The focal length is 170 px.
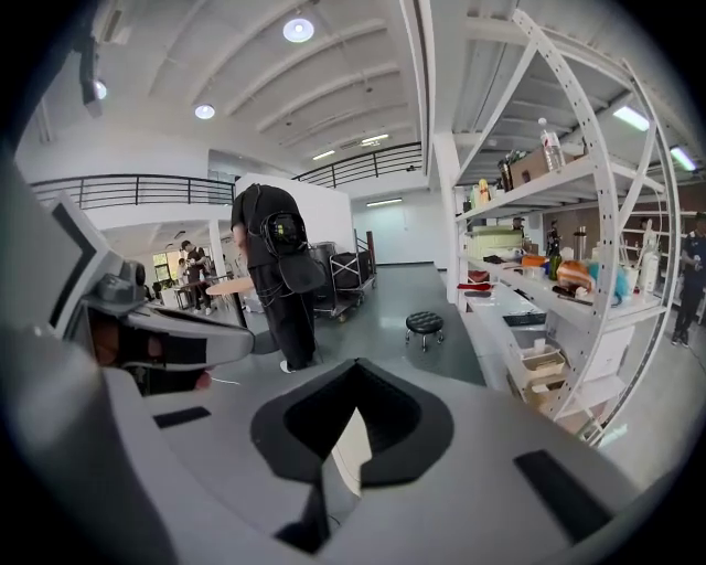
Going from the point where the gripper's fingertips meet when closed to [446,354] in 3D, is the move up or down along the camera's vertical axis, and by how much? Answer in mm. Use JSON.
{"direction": "down", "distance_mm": 553}

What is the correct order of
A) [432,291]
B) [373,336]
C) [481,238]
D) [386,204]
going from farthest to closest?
[386,204] → [432,291] → [373,336] → [481,238]

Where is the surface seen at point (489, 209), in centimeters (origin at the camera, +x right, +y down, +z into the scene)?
(82.2, -44.2, 84.5)

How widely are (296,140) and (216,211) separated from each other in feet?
13.039

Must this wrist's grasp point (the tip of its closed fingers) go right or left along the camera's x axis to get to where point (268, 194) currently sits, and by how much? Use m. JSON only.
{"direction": "left", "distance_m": 0.580}

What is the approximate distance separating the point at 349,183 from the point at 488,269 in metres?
4.364

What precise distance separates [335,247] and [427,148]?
2.526 m

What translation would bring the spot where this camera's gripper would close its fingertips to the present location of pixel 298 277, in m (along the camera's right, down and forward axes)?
(-0.329, -0.066, 0.819)

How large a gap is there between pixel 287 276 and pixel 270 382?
0.892m

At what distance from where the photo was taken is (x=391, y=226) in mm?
5159

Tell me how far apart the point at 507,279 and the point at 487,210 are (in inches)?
19.20

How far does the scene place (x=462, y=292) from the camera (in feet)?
5.615

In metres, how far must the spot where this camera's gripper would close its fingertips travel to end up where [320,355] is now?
1.481

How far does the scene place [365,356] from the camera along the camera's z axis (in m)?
1.345

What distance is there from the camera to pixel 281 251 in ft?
3.165

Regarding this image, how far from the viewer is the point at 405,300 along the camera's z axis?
8.121ft

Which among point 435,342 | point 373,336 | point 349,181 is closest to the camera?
point 435,342

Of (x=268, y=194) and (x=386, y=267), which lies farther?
(x=386, y=267)

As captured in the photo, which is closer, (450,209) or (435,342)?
(435,342)

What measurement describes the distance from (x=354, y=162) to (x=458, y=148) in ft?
10.709

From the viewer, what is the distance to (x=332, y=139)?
5.426 m

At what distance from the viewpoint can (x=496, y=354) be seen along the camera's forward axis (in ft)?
3.790

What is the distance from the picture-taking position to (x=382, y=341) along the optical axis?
153.9 cm

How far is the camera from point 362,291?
267.7cm

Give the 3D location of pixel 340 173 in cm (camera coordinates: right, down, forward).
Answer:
(-51.5, -319.0, 455.1)

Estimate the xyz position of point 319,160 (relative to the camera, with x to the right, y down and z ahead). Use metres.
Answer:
(-1.705, -5.342, 6.506)

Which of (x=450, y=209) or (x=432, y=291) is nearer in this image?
(x=450, y=209)
